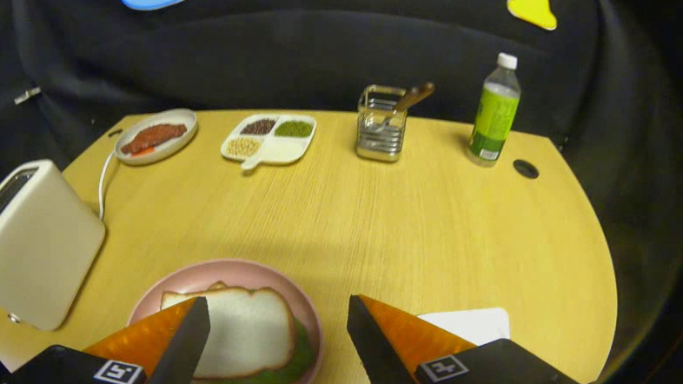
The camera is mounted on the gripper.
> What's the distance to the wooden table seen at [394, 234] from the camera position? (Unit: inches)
The depth is 13.8 inches.
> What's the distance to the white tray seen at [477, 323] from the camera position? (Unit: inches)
The depth is 9.5 inches.
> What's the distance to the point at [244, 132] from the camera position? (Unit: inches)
The depth is 20.6 inches.
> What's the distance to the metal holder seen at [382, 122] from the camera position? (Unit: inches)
The depth is 16.7 inches.
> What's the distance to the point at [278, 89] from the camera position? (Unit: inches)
The depth is 24.8 inches.
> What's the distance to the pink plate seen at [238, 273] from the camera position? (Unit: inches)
The depth is 10.8 inches.
